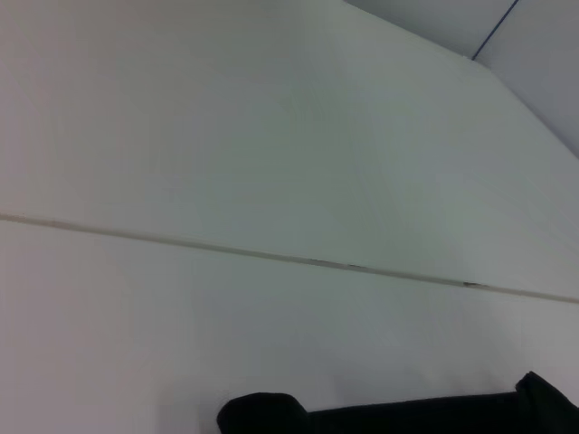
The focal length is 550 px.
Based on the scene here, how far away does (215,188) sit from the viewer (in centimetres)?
33.9

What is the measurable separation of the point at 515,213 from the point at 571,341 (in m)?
0.166

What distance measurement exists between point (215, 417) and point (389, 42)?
697mm

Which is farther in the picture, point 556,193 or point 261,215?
point 556,193

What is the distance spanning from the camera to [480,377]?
0.329m

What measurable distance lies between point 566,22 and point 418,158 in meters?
0.541

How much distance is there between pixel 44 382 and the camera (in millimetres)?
202

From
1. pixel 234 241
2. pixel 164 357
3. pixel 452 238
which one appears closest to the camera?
pixel 164 357

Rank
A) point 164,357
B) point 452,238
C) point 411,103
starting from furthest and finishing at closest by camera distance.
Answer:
point 411,103
point 452,238
point 164,357

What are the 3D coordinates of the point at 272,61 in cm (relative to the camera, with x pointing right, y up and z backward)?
(-1.0, 15.5, -53.6)

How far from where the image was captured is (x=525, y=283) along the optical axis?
44.5cm

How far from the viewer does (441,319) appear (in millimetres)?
352

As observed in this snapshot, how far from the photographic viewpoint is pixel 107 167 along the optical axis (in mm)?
304

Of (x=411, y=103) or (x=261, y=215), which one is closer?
(x=261, y=215)

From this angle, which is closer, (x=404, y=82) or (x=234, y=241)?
(x=234, y=241)

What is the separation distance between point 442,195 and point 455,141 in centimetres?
15.3

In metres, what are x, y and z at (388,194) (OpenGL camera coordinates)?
(0.085, 0.021, -0.445)

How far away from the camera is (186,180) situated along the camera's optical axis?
1.084 feet

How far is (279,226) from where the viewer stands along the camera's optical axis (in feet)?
1.118

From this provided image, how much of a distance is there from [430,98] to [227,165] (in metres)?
0.416

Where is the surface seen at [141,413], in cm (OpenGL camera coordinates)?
(-5.4, -7.3, -21.1)

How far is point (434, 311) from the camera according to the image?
0.355 m

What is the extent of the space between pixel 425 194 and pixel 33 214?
1.073 feet
